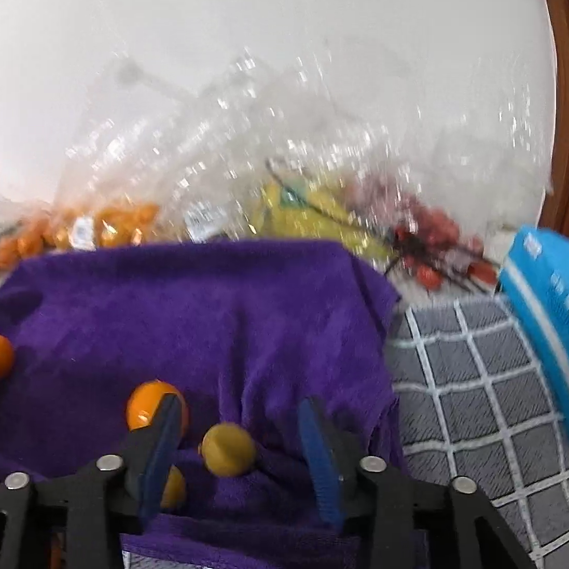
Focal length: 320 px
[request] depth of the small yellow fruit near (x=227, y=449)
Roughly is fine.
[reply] 14 cm.
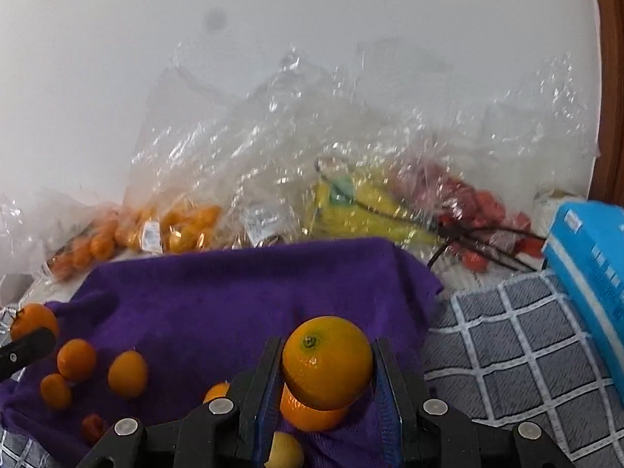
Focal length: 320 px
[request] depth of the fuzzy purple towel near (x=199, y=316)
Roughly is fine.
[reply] 26 cm.
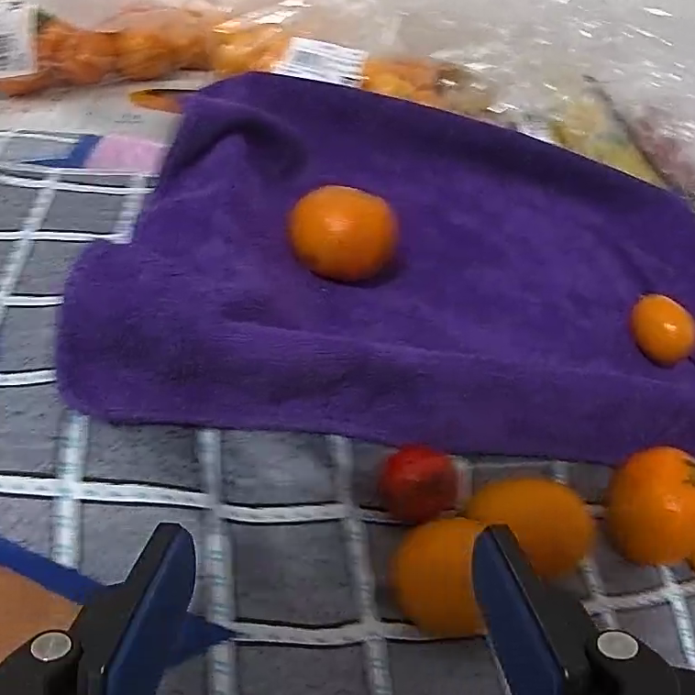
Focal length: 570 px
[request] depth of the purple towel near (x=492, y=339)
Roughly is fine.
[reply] 23 cm.
